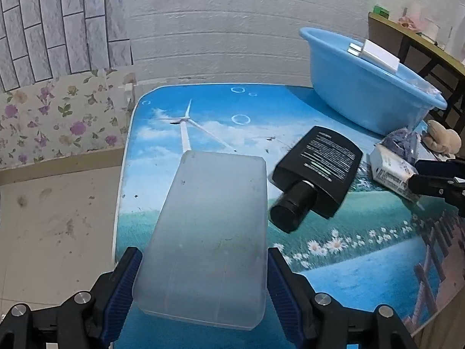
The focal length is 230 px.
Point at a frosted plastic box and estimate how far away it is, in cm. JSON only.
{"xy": [202, 272], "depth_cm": 10.0}
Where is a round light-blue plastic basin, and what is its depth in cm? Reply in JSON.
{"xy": [380, 101], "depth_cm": 20.0}
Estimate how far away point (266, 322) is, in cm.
11.5
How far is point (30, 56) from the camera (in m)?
0.523
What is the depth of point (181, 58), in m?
0.669
